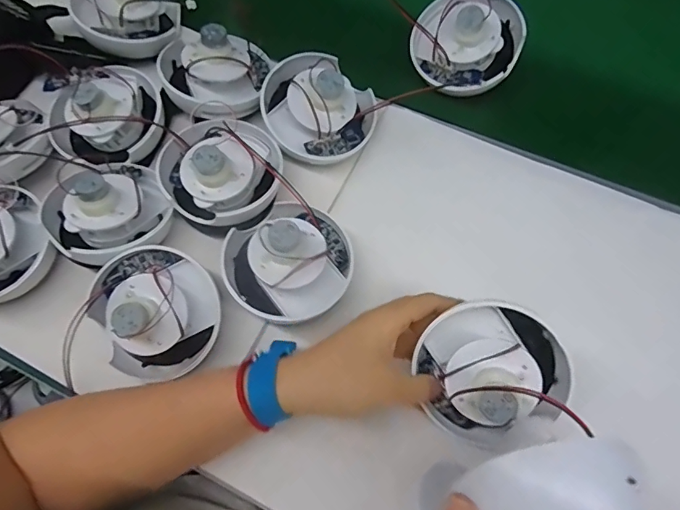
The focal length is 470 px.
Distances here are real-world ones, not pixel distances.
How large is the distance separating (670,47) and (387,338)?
685mm

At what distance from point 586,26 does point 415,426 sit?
0.652 metres

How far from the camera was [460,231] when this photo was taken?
51.2 centimetres

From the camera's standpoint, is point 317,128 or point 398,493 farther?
point 317,128

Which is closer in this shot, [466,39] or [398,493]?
[398,493]

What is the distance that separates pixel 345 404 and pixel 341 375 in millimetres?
21

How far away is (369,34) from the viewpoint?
0.611m

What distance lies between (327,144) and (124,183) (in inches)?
7.27

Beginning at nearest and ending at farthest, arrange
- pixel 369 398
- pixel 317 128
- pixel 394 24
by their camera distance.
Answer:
pixel 369 398
pixel 317 128
pixel 394 24

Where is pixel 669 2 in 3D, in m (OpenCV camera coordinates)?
(0.467, -0.357, 0.665)

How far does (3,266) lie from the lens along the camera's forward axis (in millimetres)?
400

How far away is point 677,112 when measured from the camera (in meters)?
0.721

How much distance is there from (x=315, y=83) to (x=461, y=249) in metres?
0.233

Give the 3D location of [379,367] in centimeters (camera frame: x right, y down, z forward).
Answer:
(2.8, 7.8, 32.7)

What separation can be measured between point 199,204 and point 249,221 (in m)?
0.045

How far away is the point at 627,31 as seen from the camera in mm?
696

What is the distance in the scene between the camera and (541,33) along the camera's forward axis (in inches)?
27.85

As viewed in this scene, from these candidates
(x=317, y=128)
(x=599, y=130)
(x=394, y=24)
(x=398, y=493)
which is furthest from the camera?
(x=599, y=130)

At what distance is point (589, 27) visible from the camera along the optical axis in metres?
0.700

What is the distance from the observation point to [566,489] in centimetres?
23.5

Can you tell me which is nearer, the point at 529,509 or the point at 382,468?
the point at 529,509

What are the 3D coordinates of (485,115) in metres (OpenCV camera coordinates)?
(0.239, -0.228, 0.768)

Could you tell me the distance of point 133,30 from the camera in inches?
18.72
